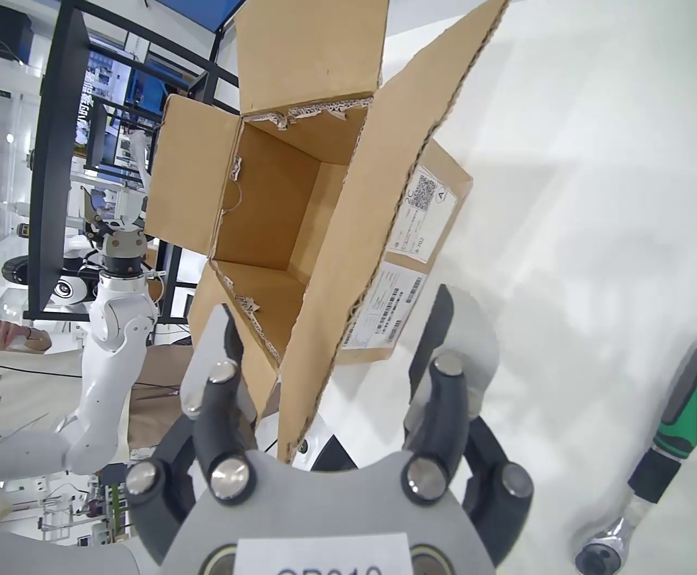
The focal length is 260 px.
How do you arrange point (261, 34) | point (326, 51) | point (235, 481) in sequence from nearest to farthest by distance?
point (235, 481)
point (326, 51)
point (261, 34)

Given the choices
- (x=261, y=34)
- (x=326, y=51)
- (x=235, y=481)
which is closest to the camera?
(x=235, y=481)

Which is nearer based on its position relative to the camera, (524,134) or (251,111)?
(524,134)

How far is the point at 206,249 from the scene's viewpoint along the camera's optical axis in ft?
1.265

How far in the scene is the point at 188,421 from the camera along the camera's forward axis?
0.084m

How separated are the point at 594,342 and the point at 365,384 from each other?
0.848ft

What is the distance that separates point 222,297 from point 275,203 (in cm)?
17.1

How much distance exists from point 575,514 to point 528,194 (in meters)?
0.273

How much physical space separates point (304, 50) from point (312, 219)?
0.244 metres

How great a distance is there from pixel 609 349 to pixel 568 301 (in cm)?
4.5

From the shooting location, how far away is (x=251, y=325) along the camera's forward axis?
282 millimetres

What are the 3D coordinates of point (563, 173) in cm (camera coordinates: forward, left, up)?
(21.3, -20.0, 10.6)

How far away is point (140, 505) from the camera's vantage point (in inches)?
2.51

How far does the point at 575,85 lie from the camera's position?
204 mm

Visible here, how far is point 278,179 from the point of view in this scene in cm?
39.0

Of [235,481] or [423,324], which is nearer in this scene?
[235,481]

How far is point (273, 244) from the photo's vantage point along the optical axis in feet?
1.436

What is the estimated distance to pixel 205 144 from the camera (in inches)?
13.31

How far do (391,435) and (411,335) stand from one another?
0.130m

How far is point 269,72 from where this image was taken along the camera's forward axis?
259mm

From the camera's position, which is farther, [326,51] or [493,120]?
[493,120]

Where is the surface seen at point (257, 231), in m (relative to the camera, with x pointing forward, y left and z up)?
(0.411, 0.127, 0.094)

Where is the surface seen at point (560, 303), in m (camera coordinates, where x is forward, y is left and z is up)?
(0.213, -0.190, -0.009)
